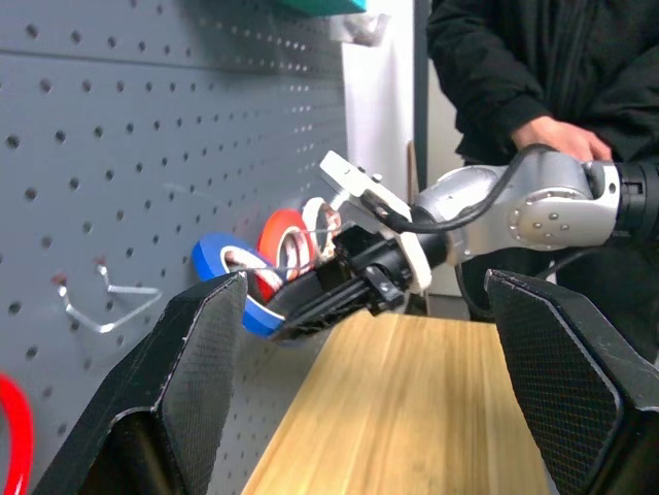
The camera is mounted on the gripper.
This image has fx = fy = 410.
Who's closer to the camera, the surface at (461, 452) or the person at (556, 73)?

the surface at (461, 452)

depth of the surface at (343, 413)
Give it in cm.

46.4 cm

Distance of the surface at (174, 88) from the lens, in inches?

11.3 in

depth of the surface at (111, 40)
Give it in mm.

237 mm

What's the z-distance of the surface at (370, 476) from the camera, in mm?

386 mm

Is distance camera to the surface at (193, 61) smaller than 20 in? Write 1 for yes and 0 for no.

1

